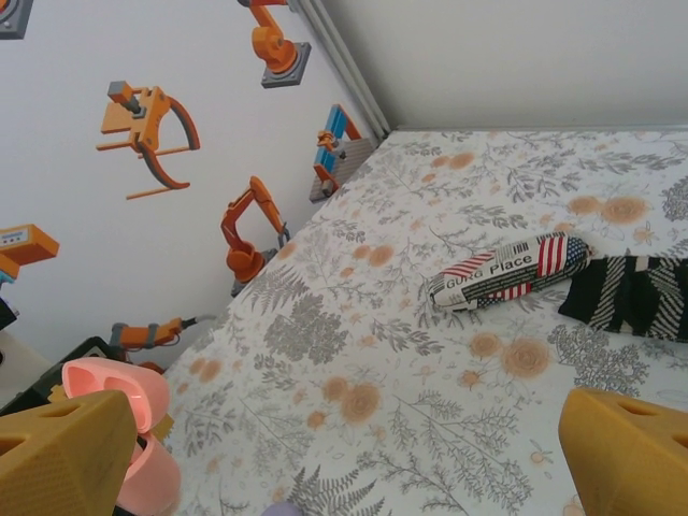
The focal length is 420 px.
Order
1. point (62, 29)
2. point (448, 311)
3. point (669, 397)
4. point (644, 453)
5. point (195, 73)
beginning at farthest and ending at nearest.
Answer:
point (195, 73) → point (62, 29) → point (448, 311) → point (669, 397) → point (644, 453)

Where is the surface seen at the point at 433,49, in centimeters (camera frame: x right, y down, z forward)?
(14.9, -34.9, 71.0)

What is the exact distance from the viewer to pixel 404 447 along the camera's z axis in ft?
1.279

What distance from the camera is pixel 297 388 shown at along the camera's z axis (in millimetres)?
514

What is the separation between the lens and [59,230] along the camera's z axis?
2.084ft

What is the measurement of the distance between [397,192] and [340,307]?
230mm

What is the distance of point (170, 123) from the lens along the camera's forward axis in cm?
69.0

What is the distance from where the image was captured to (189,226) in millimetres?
747

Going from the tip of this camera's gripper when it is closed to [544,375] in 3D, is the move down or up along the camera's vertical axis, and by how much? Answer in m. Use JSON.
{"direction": "down", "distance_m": 0.069}

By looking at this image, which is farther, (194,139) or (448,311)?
(194,139)

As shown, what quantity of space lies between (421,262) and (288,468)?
28.7cm

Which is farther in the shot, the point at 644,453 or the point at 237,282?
the point at 237,282

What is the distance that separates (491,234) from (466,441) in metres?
0.250

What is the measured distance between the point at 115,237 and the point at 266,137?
0.314m

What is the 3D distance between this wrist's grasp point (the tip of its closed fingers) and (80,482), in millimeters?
52

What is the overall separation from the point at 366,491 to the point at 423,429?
76 mm

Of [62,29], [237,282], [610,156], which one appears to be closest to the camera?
[610,156]

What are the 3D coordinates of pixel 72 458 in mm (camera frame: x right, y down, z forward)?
(-48, 36, 75)

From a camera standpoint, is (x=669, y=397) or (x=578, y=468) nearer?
(x=578, y=468)

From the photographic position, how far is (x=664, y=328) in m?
0.328

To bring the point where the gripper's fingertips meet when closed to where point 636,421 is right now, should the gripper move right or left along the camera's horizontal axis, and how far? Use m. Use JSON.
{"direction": "right", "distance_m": 0.051}

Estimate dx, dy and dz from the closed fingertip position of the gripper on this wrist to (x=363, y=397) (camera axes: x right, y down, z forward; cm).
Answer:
(1.9, 11.6, 35.9)

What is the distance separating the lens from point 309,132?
0.838m

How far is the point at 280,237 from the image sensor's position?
855 mm

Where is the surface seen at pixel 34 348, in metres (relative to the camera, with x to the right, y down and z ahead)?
(-0.480, 0.142, 0.649)

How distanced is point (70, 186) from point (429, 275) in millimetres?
544

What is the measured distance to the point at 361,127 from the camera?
0.907m
